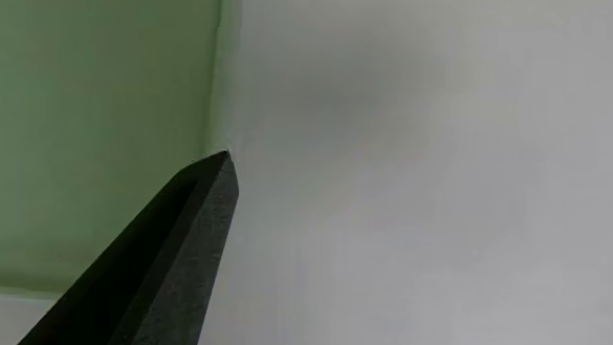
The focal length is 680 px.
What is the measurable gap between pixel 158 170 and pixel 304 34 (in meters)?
0.09

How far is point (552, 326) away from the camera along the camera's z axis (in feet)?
0.96

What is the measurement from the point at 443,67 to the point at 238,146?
0.10 m

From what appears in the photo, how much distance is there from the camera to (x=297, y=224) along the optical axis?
0.987 ft

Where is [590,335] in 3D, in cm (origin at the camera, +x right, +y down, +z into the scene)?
(13.0, 7.5, 29.3)

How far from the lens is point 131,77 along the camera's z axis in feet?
1.00

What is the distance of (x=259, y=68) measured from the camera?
305mm

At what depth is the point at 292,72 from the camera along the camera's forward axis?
30.4 centimetres

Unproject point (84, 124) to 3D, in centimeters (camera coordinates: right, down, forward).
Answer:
(-9.0, -2.0, 30.6)

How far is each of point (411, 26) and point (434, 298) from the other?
0.12 metres

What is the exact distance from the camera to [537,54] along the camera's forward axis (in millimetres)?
300

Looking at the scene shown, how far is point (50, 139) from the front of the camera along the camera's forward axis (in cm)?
30.6

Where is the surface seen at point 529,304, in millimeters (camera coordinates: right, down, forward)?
(101, 60, 295)

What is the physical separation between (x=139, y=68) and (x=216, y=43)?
0.109ft

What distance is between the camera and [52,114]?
1.006ft

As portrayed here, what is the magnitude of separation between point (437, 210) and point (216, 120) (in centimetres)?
10.3

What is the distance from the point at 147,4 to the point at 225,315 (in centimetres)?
13.6

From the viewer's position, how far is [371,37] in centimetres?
30.4
